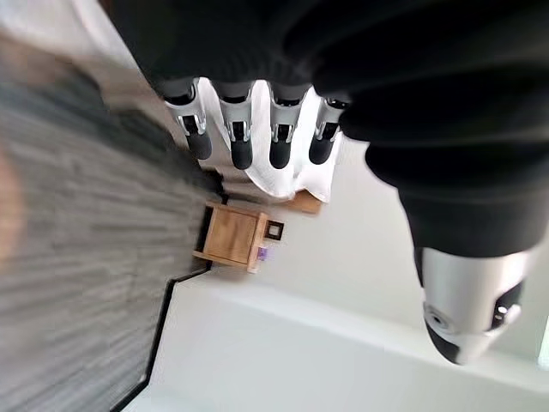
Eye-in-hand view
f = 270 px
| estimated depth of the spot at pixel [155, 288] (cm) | 143.3 |
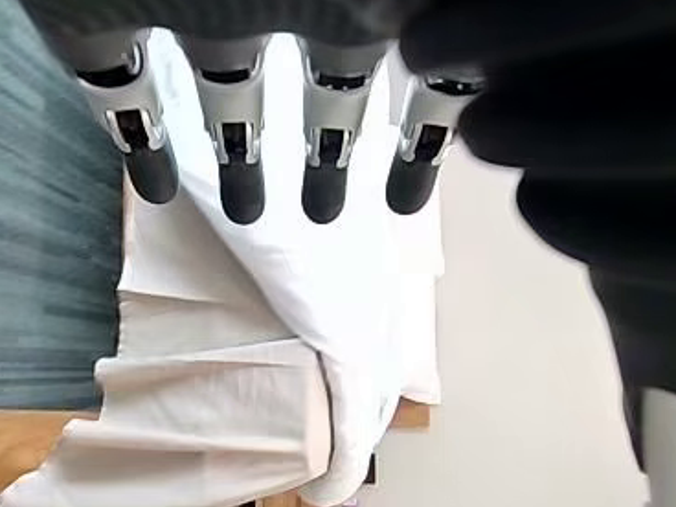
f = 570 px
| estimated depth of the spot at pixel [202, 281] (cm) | 85.7 |
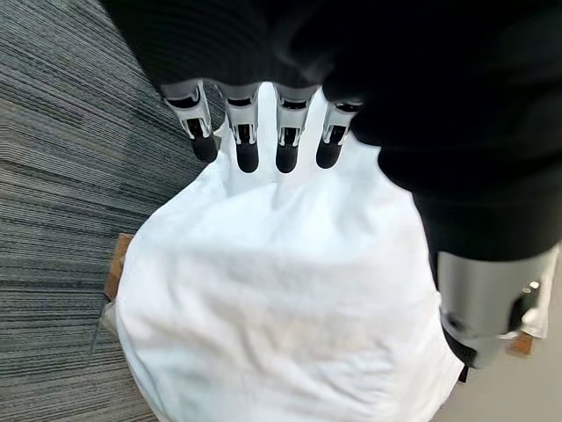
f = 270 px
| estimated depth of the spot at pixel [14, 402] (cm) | 49.3 |
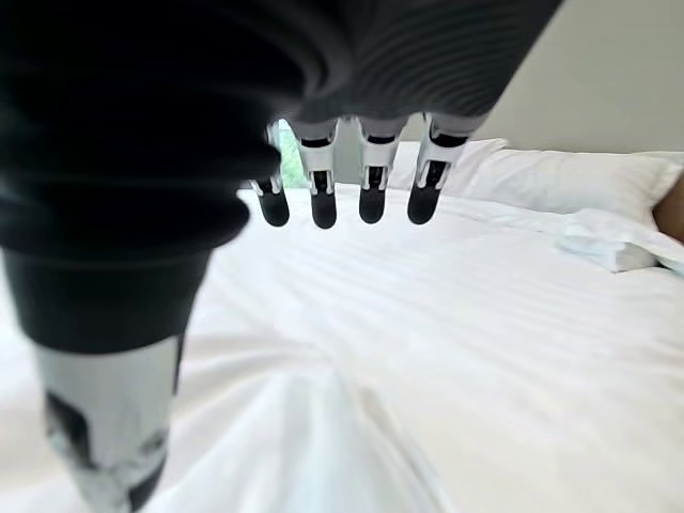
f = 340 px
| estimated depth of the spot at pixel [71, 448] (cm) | 8.3 |
